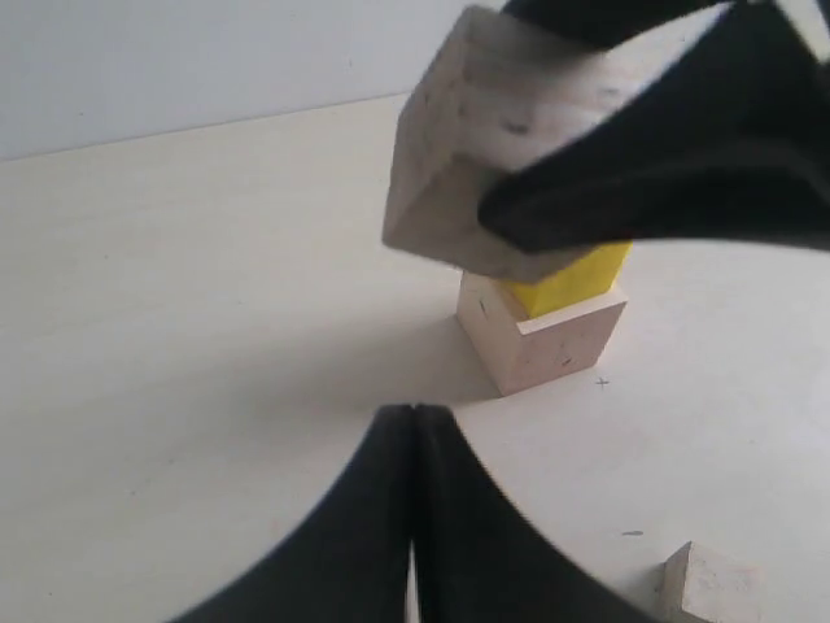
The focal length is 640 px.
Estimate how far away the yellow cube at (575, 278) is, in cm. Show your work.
Actual size: about 6.5 cm
Opposite edges: (519, 300), (621, 262)
Size in pixels = sqrt((621 - 519)^2 + (300 - 262)^2) = 109 px
Distance = focal length * actual size / size in pixels = 640 * 6.5 / 109 = 38.2 cm
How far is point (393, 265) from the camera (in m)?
0.526
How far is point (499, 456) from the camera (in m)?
0.424
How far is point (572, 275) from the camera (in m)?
0.379
